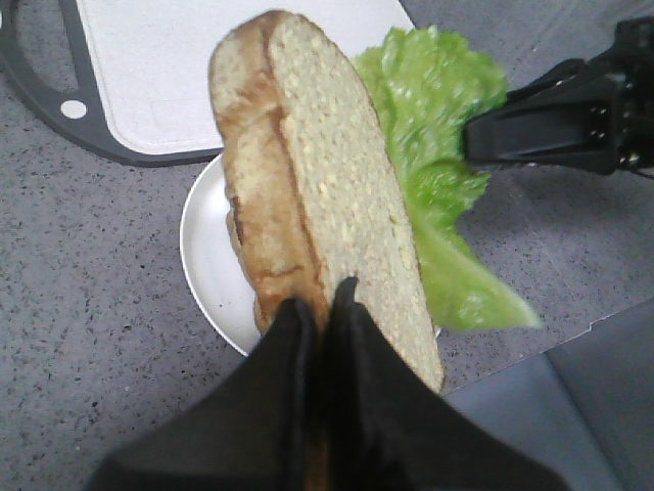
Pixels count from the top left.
Please tell me the depth of the point at (x=274, y=165) as seen from the camera.
Options: 11.7 cm | 18.1 cm
Answer: 11.7 cm
How far does the point at (x=237, y=179) sit from the point at (x=485, y=293)?
Options: 9.0 cm | 31.5 cm | 59.1 cm | 16.8 cm
Answer: 16.8 cm
depth of the point at (x=220, y=280) relative to the point at (x=410, y=292), how much more
Options: 6.1 cm | 13.0 cm | 4.1 cm | 8.9 cm
Answer: 13.0 cm
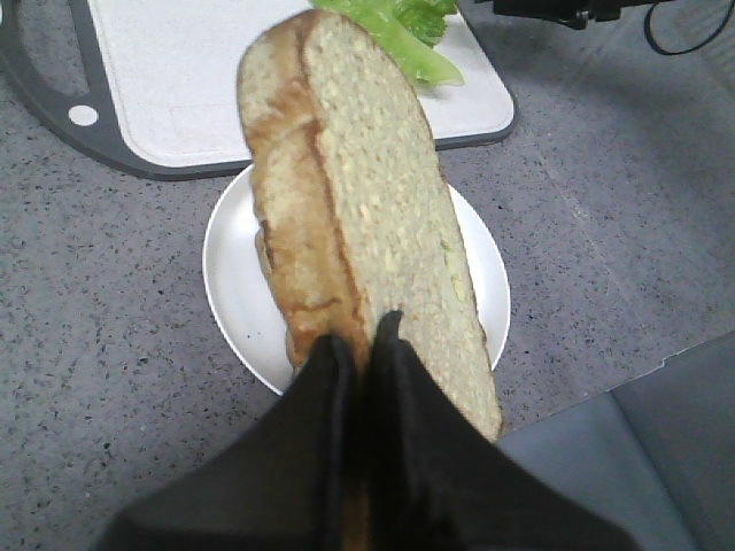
Please tell me the depth of the point at (x=210, y=436) as seen from the camera.
Options: 27.5 cm | 56.8 cm
Answer: 27.5 cm
How far does the point at (x=2, y=405) sit from the point at (x=186, y=290)?
Options: 9.6 cm | 20.2 cm | 42.6 cm | 4.6 cm
Answer: 9.6 cm
depth of the point at (x=572, y=49) relative to the point at (x=432, y=38), how much more
Options: 7.6 cm | 5.2 cm
Answer: 7.6 cm
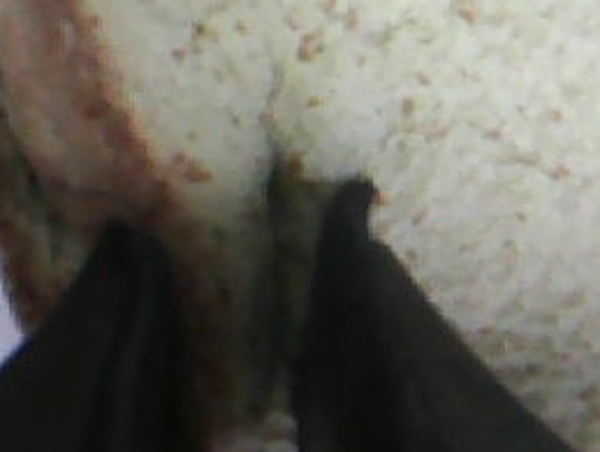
Please tell me the depth of the point at (x=205, y=297) as seen from the camera.
Options: 18.4 cm | 12.0 cm
Answer: 12.0 cm
How far does the point at (x=237, y=17) sit from the point at (x=420, y=172)?
Options: 2.8 cm | 5.3 cm
Answer: 2.8 cm
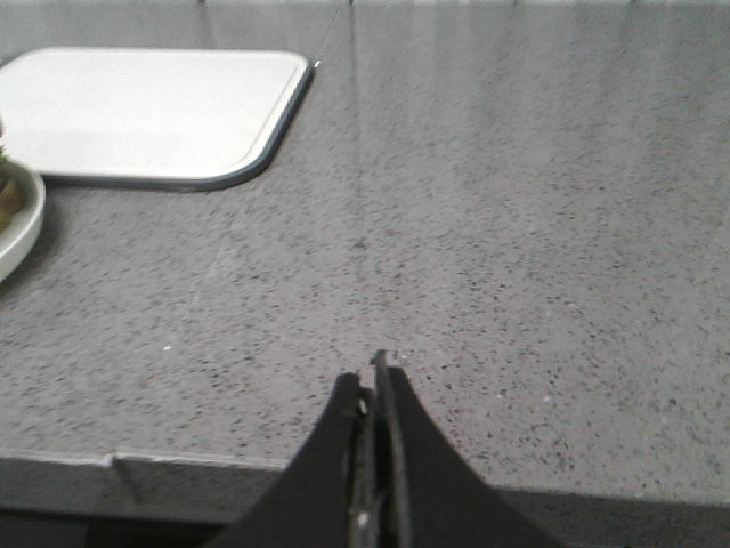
Please tell me the depth of the point at (x=406, y=235) as seen from the camera.
Options: 227.2 cm | 120.6 cm | 34.0 cm | 64.0 cm
Answer: 34.0 cm
How far does the point at (x=556, y=438) sit from the point at (x=301, y=265)?
Options: 32.6 cm | 16.1 cm
Answer: 16.1 cm
